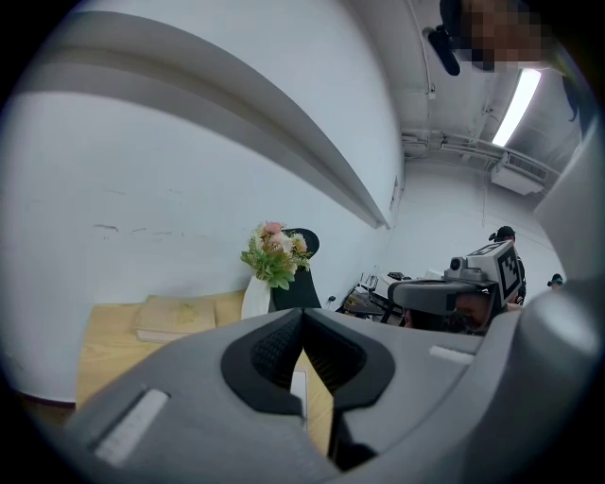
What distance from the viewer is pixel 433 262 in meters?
2.054

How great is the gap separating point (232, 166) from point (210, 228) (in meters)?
0.230

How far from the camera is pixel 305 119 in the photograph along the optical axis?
1.415 ft

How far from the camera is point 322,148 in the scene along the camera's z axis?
0.616 meters

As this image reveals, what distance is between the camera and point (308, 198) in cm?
78.0

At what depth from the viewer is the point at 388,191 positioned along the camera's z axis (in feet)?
5.396

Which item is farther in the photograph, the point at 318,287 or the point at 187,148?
the point at 318,287

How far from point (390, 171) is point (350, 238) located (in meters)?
1.085

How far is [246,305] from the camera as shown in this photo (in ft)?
1.147

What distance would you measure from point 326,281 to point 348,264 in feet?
1.483

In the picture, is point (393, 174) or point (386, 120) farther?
point (393, 174)

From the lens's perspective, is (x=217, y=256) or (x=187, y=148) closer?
(x=187, y=148)

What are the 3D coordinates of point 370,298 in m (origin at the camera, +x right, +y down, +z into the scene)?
(1.046, 0.864, 1.954)

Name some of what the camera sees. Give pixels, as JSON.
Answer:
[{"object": "telephone", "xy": [298, 388]}]

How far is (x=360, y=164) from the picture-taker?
804 millimetres

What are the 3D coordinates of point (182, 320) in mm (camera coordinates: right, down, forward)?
(-326, 220, 296)

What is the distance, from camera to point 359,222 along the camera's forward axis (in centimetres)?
150.1

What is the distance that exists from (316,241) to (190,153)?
27.05 inches
